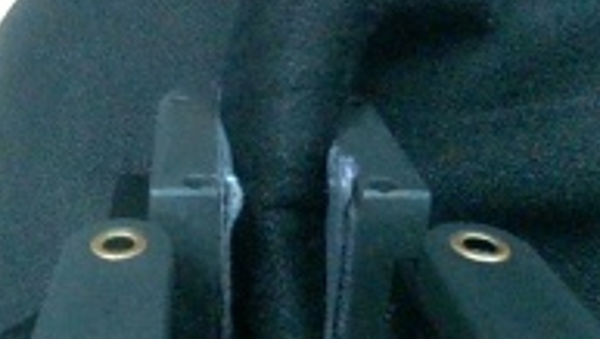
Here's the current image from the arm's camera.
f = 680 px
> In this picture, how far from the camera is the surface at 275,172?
Estimated at 93 mm.
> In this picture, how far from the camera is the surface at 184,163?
Estimated at 85 mm.
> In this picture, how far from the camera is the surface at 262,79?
Estimated at 96 mm.
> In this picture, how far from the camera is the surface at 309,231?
Estimated at 93 mm.
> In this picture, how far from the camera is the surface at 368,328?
Estimated at 87 mm.
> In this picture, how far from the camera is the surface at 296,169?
Estimated at 93 mm.
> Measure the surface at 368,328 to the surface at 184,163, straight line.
Best guess: 30 mm.
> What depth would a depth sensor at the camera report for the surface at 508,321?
Looks like 66 mm.
